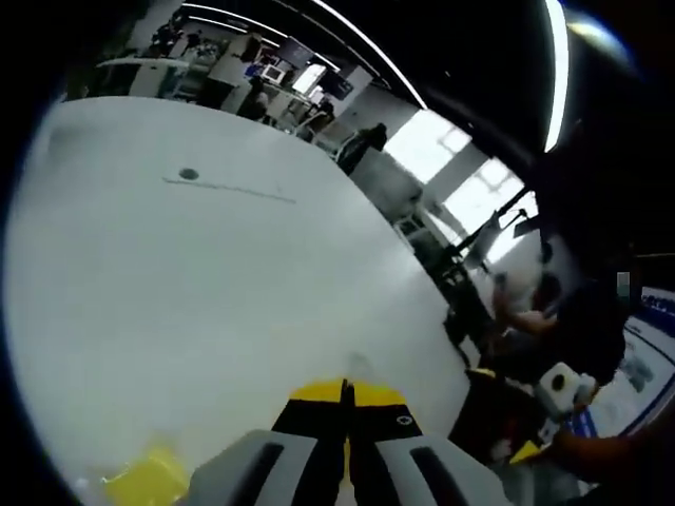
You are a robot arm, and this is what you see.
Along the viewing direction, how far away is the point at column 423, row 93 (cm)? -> Approximately 345.1 centimeters.
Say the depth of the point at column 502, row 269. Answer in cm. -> Approximately 339.3 centimeters.
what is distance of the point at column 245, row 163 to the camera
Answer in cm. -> Approximately 43.6 centimeters.
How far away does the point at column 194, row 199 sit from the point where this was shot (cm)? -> Approximately 27.1 centimeters.
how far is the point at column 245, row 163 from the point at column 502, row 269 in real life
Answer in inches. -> Approximately 167.1 inches.
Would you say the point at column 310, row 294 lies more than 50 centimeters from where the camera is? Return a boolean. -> False
